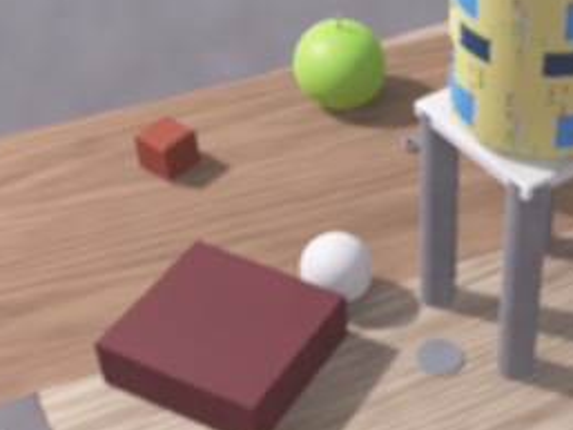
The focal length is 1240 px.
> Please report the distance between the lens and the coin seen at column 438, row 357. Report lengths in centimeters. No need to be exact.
66 centimeters
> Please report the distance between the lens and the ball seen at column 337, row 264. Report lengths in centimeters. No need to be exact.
68 centimeters
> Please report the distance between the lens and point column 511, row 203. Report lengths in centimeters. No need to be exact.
57 centimeters
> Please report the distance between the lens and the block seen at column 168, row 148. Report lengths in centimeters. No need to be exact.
78 centimeters
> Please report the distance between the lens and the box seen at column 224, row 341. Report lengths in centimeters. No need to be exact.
65 centimeters
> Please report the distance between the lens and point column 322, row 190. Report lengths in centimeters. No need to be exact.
78 centimeters
